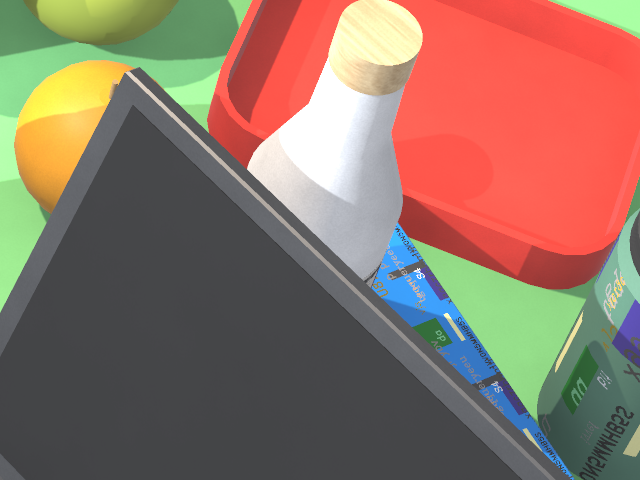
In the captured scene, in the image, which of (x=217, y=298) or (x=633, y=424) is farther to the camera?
(x=633, y=424)

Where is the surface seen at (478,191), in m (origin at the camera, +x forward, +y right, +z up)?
(1.230, 0.070, 0.021)

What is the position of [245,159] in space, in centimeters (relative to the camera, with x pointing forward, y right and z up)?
(120.7, -3.2, 3.5)

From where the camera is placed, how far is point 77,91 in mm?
1138

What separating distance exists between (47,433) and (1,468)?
3.3 centimetres

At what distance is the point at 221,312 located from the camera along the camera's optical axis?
3.255ft

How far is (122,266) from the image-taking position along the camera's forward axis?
3.329 ft

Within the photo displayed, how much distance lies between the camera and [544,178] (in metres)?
1.242

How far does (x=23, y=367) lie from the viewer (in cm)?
106.1

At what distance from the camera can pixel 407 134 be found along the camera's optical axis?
1240 millimetres

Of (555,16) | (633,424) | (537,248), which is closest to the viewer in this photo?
(633,424)

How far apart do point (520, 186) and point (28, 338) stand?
10.91 inches

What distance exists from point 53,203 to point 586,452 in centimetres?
24.1

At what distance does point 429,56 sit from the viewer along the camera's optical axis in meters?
1.270

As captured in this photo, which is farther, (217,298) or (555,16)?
(555,16)

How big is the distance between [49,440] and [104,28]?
21.6cm

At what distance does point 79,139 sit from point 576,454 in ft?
0.790

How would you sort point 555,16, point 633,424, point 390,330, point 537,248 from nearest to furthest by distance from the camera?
1. point 390,330
2. point 633,424
3. point 537,248
4. point 555,16

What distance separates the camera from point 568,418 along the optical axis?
44.65 inches

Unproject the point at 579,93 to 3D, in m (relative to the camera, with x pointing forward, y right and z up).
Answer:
(1.276, 0.119, 0.067)

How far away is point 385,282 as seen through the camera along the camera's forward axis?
3.747ft

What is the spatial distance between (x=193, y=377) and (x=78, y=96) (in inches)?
6.89

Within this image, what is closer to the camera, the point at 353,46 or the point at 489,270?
the point at 353,46
